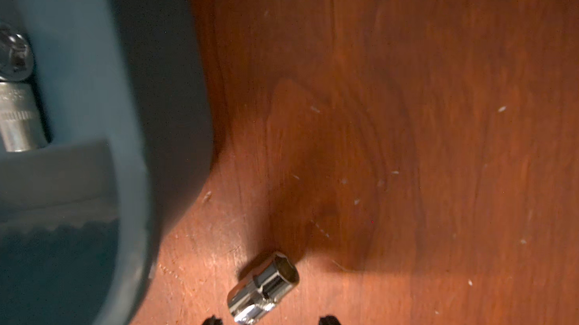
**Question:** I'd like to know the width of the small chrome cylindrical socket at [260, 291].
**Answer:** Measured across, the small chrome cylindrical socket at [260, 291] comes to 1.6 centimeters.

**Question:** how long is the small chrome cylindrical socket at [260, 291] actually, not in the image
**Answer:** The length of the small chrome cylindrical socket at [260, 291] is about 3.1 centimeters.

